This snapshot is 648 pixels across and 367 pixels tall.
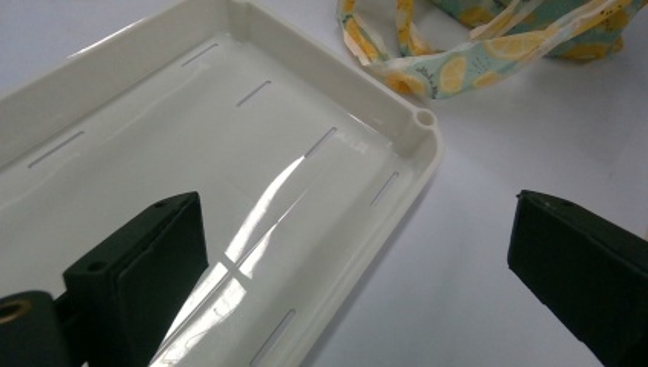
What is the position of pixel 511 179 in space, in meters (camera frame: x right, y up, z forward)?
(0.143, 0.003, 0.252)

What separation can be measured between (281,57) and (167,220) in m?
0.211

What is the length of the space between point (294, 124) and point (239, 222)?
0.082 m

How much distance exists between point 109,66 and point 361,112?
0.560 ft

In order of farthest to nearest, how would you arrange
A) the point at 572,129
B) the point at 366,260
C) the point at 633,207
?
1. the point at 572,129
2. the point at 633,207
3. the point at 366,260

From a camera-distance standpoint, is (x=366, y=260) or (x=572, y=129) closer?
(x=366, y=260)

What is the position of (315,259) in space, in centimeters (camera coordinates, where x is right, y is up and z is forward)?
(-0.5, -4.6, 20.1)

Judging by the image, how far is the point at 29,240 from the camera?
180mm

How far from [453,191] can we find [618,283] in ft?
0.592

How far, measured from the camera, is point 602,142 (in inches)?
11.30

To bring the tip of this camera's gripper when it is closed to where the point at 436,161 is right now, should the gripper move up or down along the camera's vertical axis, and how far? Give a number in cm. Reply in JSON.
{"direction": "up", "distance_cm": 2.1}

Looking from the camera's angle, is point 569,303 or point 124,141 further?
point 124,141

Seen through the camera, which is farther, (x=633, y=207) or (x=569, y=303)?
(x=633, y=207)

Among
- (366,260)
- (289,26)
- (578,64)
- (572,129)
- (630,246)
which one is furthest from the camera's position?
(578,64)

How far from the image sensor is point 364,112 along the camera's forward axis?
24.3 centimetres

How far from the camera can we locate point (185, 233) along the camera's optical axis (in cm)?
7.9

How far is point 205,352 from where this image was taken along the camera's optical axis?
17.0cm

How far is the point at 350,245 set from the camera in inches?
8.20

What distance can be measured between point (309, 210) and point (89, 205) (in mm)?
130

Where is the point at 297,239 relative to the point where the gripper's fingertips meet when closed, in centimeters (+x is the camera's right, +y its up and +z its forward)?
(-2.6, -2.7, 9.1)

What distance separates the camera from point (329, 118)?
0.247 m

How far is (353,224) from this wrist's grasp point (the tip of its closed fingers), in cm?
10.3

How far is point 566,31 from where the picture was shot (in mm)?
221

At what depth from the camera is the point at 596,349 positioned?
6.8 cm

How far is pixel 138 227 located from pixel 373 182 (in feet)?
0.576

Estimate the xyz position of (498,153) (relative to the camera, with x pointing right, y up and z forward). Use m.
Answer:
(0.138, 0.024, 0.261)

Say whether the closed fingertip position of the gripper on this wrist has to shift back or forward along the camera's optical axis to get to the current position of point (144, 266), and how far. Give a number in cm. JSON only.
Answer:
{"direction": "back", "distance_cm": 5.0}
